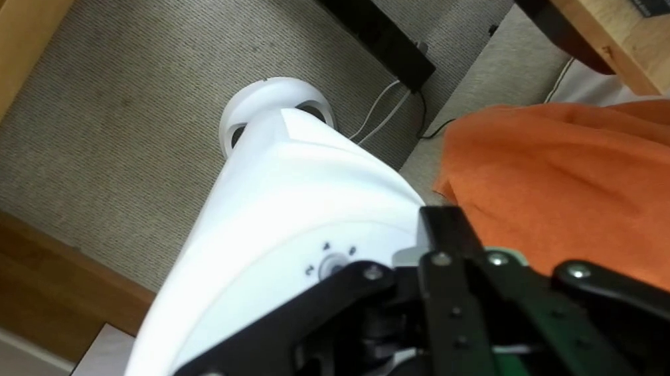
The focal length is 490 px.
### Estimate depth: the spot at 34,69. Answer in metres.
1.008 m.

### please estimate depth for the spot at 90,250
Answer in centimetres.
110.9 cm.

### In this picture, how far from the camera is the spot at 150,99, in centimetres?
105.9 cm.

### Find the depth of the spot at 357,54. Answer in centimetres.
109.7 cm.

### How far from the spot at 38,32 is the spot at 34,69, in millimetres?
145 mm.

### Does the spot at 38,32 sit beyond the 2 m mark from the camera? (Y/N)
N.

